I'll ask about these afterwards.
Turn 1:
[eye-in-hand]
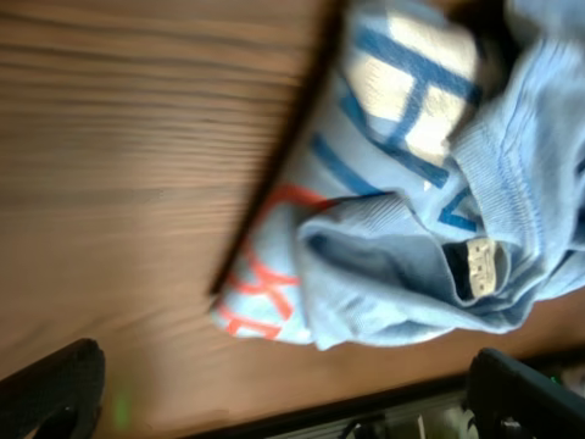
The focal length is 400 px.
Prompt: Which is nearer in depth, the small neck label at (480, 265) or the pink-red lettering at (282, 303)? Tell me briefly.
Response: Closer: the small neck label

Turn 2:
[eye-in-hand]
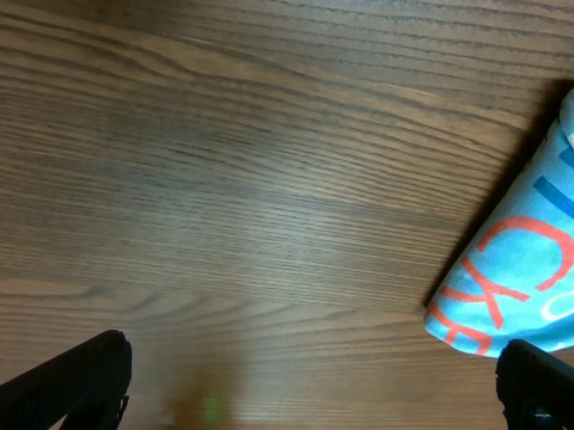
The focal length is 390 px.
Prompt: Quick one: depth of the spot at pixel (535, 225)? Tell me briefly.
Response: 8.9 inches, roughly.

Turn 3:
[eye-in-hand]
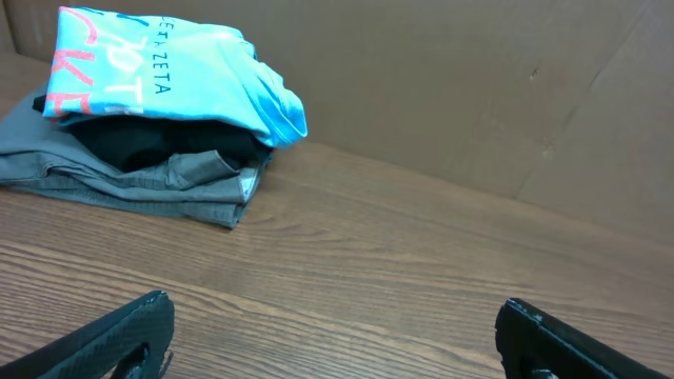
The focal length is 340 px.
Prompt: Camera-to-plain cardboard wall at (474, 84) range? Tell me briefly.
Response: 21.7 inches from the camera.

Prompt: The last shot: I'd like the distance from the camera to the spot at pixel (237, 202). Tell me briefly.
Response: 13.8 inches or so.

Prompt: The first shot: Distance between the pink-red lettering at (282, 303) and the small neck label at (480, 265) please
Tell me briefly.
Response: roughly 3.9 inches

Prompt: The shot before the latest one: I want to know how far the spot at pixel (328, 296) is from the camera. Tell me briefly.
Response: 11.0 inches, roughly.

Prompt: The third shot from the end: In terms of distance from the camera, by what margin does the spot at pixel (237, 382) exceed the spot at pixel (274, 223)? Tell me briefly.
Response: By about 5.9 inches.

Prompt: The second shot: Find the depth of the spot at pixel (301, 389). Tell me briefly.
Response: The camera is 13.5 inches from the spot at pixel (301, 389).

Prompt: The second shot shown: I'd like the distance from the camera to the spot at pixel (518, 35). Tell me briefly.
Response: 7.3 inches, roughly.

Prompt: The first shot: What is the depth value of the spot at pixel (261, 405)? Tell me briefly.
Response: It's about 14.8 inches away.

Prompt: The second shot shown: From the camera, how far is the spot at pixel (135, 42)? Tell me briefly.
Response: Looks like 7.2 inches.

